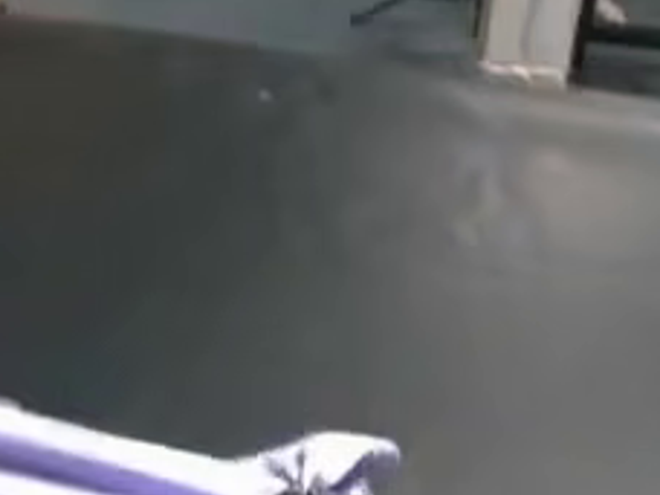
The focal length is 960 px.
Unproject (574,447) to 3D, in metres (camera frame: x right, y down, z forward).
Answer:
(0.089, 0.073, 0.353)

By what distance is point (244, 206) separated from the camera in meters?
0.456

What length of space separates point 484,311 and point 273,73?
8.65 inches

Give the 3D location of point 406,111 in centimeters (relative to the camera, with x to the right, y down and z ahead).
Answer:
(4.1, -7.4, 53.0)

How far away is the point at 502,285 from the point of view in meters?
0.422

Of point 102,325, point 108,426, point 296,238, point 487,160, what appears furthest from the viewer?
point 487,160

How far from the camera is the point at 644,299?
0.420 metres

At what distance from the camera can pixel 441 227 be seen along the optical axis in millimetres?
451

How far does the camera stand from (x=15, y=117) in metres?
0.509

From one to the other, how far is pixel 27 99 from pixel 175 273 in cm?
17.4

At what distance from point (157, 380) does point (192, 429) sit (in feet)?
0.096

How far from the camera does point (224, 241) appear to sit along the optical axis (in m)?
0.435

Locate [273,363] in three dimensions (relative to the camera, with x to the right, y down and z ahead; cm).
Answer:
(-2.3, 4.6, 37.7)

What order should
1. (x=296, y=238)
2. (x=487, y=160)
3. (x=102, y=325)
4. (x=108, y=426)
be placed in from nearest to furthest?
(x=108, y=426) < (x=102, y=325) < (x=296, y=238) < (x=487, y=160)

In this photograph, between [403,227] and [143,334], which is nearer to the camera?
[143,334]

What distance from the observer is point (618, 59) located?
2.387 m

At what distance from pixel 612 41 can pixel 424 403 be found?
2124mm

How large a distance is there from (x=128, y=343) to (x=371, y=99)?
0.731ft

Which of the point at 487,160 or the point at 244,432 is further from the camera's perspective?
the point at 487,160

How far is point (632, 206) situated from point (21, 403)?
29.8 centimetres

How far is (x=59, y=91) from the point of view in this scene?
0.532 m

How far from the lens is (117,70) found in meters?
0.552

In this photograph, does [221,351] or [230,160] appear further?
[230,160]
